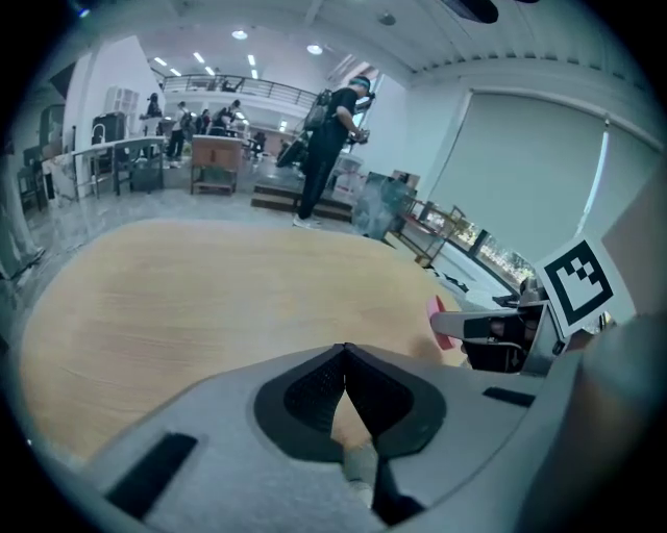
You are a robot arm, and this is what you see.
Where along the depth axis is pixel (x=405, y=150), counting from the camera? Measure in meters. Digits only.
1.977
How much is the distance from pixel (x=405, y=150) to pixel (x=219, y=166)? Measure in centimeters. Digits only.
261.0
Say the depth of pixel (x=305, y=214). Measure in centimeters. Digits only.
158.1
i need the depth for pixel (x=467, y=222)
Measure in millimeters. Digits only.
1493
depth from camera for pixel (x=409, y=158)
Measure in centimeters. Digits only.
193.6
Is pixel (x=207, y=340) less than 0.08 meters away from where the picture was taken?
no
